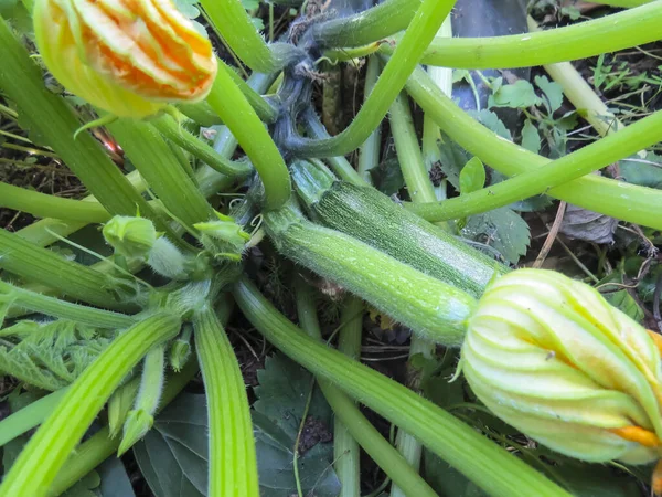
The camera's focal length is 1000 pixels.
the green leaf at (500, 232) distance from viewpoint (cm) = 73.6
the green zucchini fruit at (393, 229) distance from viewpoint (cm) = 65.4
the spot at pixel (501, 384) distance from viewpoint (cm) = 48.9
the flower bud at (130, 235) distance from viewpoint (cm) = 54.3
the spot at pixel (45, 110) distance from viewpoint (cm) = 60.4
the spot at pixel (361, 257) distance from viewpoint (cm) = 59.3
